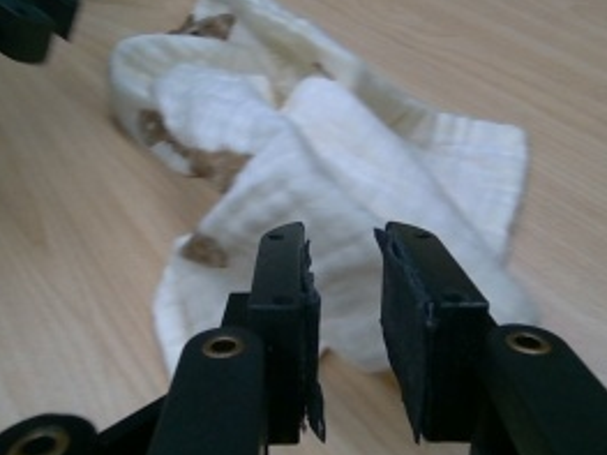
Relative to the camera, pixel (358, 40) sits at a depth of 0.286 m.
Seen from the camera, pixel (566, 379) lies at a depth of 0.060 m.
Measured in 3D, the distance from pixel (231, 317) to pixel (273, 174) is 0.065 m.
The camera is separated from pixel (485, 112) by 0.240 m.
